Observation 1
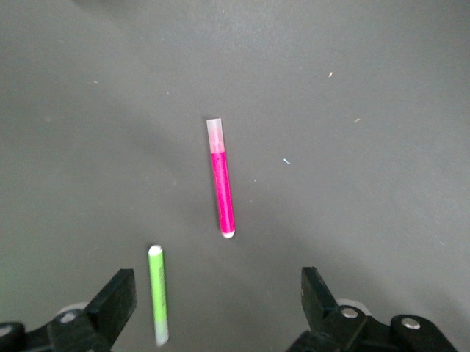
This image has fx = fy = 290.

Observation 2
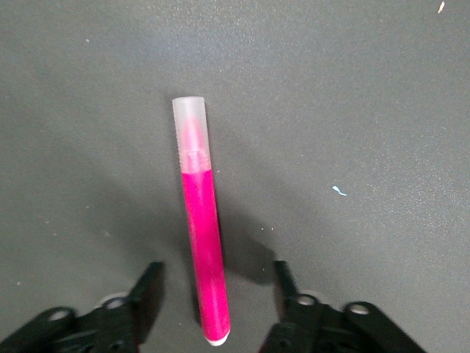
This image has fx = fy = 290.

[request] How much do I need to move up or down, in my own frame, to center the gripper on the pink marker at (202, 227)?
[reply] up 4.0 centimeters
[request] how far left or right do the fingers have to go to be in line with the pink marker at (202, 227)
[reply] left 0.7 centimeters
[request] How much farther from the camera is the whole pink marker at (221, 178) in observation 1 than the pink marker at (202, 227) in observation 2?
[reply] 16.4 centimeters
